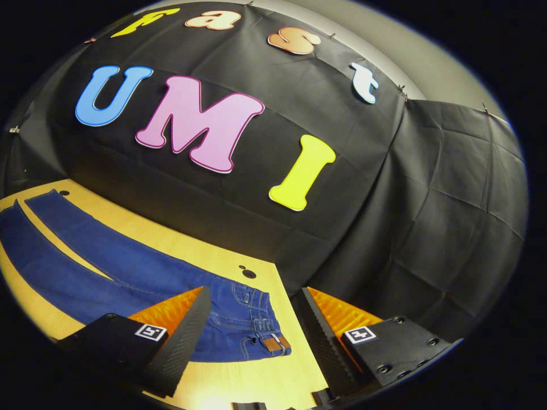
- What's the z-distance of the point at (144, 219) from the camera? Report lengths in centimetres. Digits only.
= 58.2
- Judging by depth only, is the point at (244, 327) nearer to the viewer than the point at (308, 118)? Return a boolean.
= True
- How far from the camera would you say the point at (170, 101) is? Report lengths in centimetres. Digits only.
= 42.7
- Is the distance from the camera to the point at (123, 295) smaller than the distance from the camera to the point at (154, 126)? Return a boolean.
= True
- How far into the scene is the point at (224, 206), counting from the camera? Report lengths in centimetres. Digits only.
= 63.7
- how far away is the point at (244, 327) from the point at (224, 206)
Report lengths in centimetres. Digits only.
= 45.8
